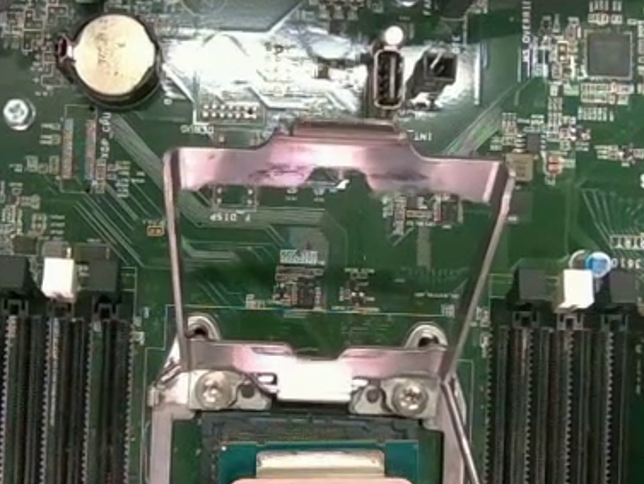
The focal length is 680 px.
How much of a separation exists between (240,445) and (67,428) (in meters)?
0.04

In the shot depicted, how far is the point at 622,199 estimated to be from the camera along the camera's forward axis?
0.571 feet

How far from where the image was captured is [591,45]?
0.18 meters

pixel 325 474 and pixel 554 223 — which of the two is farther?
pixel 554 223

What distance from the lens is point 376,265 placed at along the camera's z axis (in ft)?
0.55

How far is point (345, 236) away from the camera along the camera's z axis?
0.551 ft

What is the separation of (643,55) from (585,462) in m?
0.10

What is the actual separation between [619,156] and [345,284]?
76 mm

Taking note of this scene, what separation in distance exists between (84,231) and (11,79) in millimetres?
42

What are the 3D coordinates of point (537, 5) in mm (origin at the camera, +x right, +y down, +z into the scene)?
(54, -60, 176)

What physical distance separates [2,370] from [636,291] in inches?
5.82

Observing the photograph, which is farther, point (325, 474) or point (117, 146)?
point (117, 146)

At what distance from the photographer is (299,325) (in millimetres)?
166

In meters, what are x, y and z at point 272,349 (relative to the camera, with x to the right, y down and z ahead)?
(-0.012, 0.026, 0.163)

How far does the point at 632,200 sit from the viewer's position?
0.17m

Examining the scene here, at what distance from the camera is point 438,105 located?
17.3cm

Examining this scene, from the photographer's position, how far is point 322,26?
172 mm

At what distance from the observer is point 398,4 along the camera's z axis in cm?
17.4

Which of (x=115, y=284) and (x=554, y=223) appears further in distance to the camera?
(x=554, y=223)

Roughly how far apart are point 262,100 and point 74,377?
82 millimetres

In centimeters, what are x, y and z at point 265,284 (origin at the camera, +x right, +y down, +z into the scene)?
(-1.4, 1.1, 16.6)
